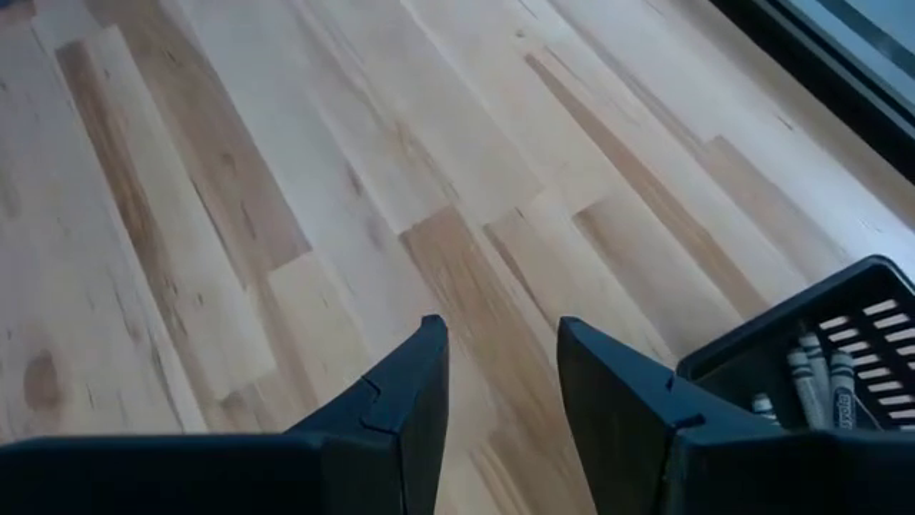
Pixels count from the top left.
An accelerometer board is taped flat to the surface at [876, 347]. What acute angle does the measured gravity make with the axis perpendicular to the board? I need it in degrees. 78 deg
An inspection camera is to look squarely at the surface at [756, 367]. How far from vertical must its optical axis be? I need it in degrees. 2 deg
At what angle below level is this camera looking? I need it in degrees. 70 deg
